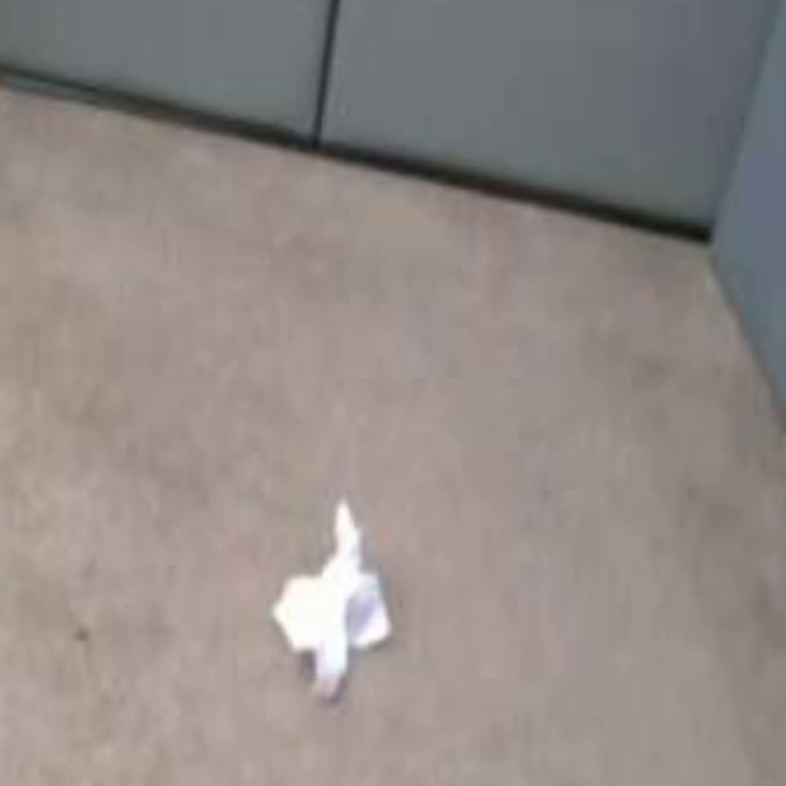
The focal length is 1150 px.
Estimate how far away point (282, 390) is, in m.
0.774
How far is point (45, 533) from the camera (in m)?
0.631
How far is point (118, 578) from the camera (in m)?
0.616
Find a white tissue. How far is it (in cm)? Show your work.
Position in the image: (329, 611)
Edges: (296, 577), (386, 637)
Apparent size = sqrt((386 - 296)**2 + (637 - 577)**2) = 108 px
Physical size ~ 5.5 cm
Distance = focal length * physical size / apparent size = 1150 * 5.5 / 108 = 58.6 cm
